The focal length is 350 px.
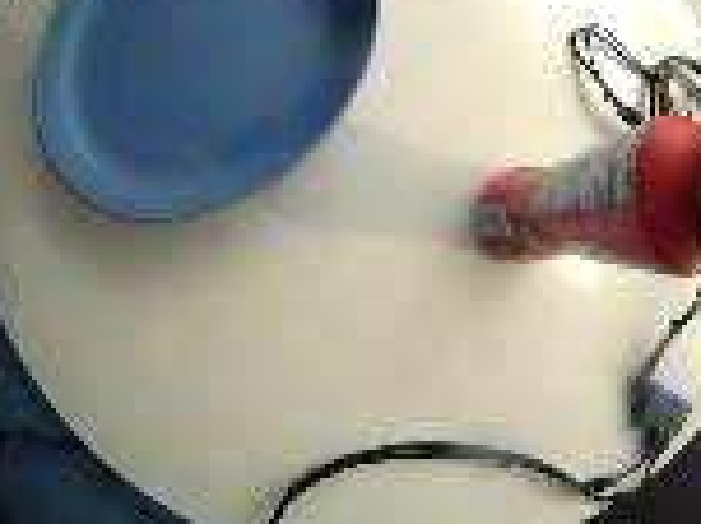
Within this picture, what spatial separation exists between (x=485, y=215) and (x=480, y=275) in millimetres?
45

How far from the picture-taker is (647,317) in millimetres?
262

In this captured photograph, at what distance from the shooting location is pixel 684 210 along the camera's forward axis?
3.12 inches

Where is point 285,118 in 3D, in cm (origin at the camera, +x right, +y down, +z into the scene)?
(-3.9, -7.4, 18.8)

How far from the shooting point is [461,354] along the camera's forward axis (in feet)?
0.782

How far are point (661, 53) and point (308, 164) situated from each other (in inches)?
17.92

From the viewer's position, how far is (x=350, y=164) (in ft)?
0.720

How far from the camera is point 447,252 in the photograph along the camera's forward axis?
232 mm

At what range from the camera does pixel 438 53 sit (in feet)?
0.734

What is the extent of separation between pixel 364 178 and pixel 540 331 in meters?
0.179

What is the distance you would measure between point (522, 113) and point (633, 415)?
12.45 inches

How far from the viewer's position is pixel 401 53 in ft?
0.721

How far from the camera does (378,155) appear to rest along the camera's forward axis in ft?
0.727

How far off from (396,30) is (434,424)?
27.8 centimetres

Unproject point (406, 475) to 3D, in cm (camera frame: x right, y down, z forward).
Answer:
(2.6, 15.2, 23.6)

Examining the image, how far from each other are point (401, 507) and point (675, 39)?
639 mm

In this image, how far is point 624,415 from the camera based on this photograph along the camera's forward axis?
0.834 feet

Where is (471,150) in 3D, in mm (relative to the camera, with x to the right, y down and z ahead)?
(81, -79, 231)

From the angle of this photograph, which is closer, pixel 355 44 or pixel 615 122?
pixel 355 44
